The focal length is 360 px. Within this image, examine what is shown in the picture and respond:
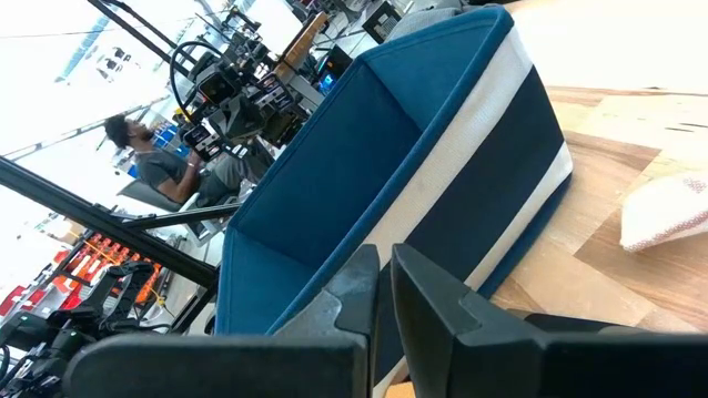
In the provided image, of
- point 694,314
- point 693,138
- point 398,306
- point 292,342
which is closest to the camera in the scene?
point 292,342

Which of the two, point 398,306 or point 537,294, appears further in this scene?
point 537,294

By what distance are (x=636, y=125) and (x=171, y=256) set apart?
2.705 feet

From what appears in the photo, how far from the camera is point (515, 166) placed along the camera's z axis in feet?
0.767

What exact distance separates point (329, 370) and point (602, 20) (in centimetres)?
43.2

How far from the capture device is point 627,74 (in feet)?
0.922

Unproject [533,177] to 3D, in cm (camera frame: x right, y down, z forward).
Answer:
(12.2, -1.4, 24.6)

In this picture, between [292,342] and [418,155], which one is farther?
[418,155]

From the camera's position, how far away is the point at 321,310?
0.064 m

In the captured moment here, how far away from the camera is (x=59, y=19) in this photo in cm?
365.2

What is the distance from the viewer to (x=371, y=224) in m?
0.193

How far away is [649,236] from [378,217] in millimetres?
145

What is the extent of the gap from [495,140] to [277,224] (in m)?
0.279

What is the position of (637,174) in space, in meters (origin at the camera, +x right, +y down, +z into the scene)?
(0.183, -0.016, 0.231)

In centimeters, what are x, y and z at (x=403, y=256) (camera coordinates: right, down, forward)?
(1.3, 1.5, 9.6)

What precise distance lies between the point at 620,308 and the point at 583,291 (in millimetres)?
22

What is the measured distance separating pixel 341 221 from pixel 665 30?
1.131ft

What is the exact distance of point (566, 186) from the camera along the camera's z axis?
0.873 ft

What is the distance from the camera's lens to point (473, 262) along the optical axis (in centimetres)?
24.0

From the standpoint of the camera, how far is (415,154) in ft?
0.633

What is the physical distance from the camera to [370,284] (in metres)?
0.076

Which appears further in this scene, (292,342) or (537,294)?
(537,294)

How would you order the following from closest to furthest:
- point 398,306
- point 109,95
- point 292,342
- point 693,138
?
point 292,342 → point 398,306 → point 693,138 → point 109,95
